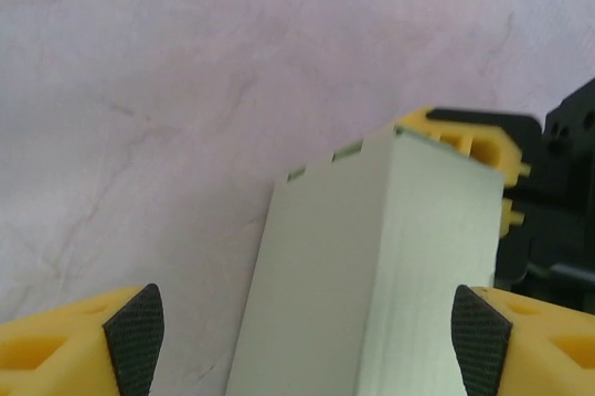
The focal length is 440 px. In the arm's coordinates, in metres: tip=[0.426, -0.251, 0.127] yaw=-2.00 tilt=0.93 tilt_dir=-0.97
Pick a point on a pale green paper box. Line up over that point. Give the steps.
Pale green paper box: pixel (365, 289)
Where the gripper would land: (161, 296)
Offset right in the picture ≈ 0.025 m
Offset up in the picture ≈ 0.004 m
Picture right, in the arm's axes = (cos(yaw), sin(yaw)) = (cos(-2.00), sin(-2.00)) = (-0.416, -0.909)
Picture up, in the arm's axes = (-sin(yaw), cos(yaw)) = (0.909, -0.416)
Move = offset right * picture right + offset up * picture up = 0.025 * (-0.416, -0.909) + 0.004 * (0.909, -0.416) = (-0.007, -0.024) m
New position = tip + move = (0.426, -0.251) + (-0.007, -0.024) = (0.419, -0.275) m
Distance to move = sqrt((-0.007)^2 + (-0.024)^2) = 0.025 m
Already lined up (within 0.02 m)? 0.025 >= 0.02, so no
